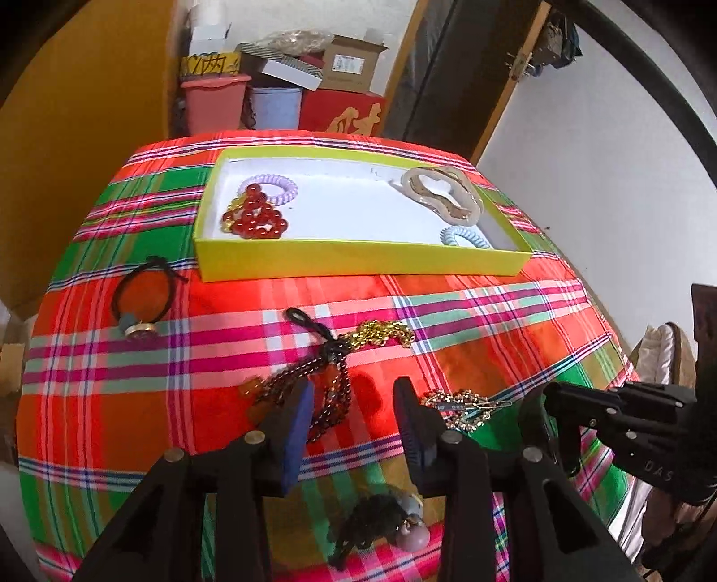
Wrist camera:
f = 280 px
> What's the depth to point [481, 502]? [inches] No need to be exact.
approximately 2 in
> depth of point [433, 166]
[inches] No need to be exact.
approximately 10 in
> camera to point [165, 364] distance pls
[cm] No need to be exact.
approximately 12 cm
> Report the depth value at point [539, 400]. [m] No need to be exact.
approximately 0.12 m
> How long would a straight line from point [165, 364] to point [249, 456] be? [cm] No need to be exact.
approximately 9 cm
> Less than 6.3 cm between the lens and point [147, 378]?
no
